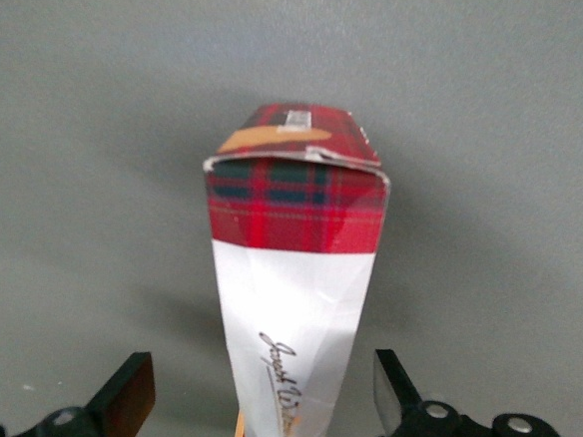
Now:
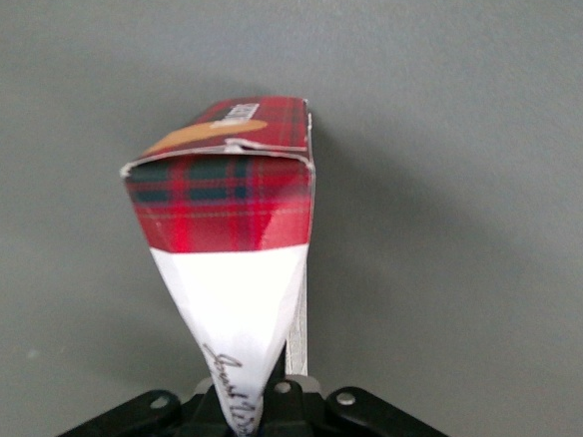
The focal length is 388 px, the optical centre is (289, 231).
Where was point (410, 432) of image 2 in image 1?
on the gripper
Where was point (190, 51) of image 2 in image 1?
[192, 59]
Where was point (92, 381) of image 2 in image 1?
hidden
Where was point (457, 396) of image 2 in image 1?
hidden
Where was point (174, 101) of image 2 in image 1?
[176, 112]
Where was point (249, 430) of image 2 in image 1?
on the gripper
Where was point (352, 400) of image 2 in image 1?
on the gripper
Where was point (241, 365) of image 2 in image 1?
moved
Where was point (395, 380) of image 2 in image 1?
hidden
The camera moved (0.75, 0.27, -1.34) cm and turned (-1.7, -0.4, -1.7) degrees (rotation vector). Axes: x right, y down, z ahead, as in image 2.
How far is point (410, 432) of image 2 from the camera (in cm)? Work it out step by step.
Same point in image 1: it moves with the camera, so can't triangulate
Depth ≈ 9.5 cm
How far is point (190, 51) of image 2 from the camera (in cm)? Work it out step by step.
Same point in image 1: (192, 59)
Lens distortion: small
With the camera's turn undone = (192, 59) rotated by (1.7, 0.4, 1.7) degrees = (199, 43)
Parallax in x = 199 − 190 = 9 px, too small to triangulate
Depth ≈ 18.0 cm
